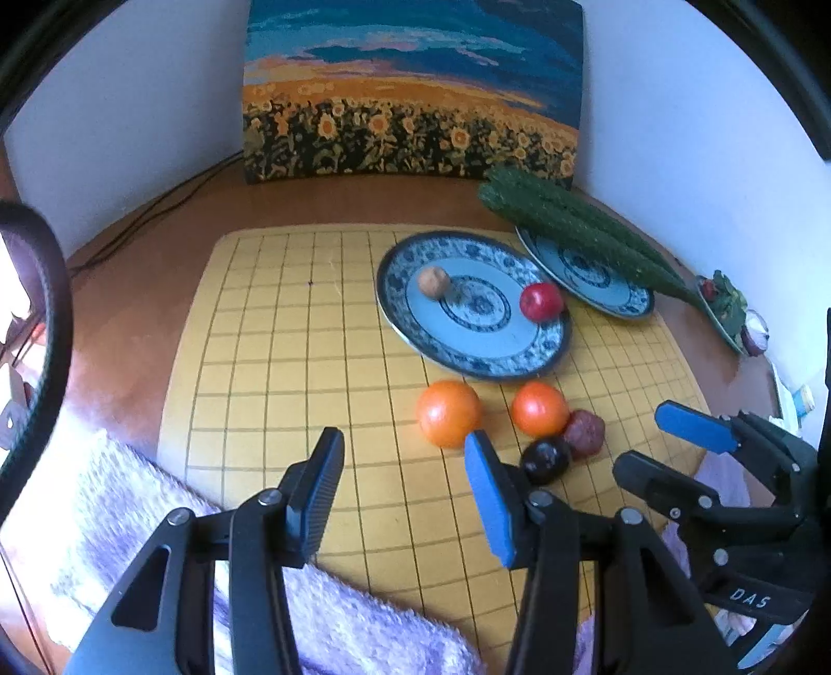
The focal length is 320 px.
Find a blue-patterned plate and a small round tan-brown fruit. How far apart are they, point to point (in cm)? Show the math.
Blue-patterned plate: at (474, 331), depth ~ 20.8 cm
Small round tan-brown fruit: at (434, 282), depth ~ 20.5 cm
Difference across the image ~ 4.2 cm
Depth difference = 20.8 - 20.5 = 0.3 cm
Distance = sqrt(difference across the image**2 + depth difference**2) = sqrt(4.2**2 + 0.3**2) = 4.2 cm
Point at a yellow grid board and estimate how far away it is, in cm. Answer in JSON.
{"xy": [290, 350], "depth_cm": 18.5}
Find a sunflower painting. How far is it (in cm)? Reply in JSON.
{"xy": [445, 88], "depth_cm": 29.3}
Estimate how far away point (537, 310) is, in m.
0.205
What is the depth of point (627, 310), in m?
0.245
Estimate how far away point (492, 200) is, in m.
0.255
